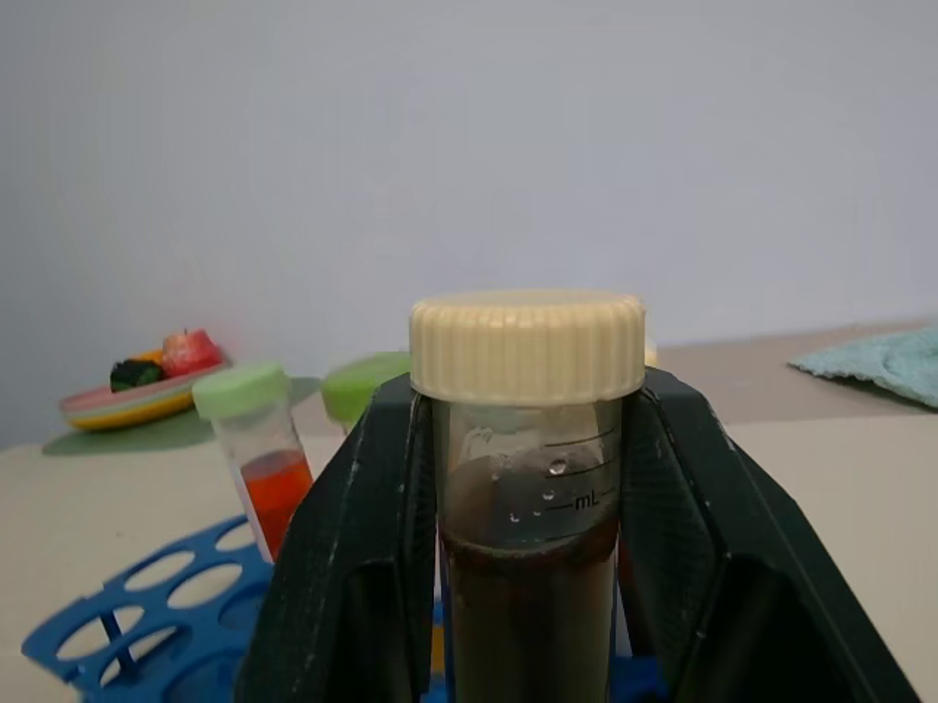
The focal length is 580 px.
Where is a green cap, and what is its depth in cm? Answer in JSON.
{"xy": [236, 391], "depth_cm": 21.2}
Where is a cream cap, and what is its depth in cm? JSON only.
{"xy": [493, 347], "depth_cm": 7.1}
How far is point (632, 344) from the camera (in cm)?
7.6
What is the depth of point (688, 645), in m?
0.063
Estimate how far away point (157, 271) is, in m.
0.820
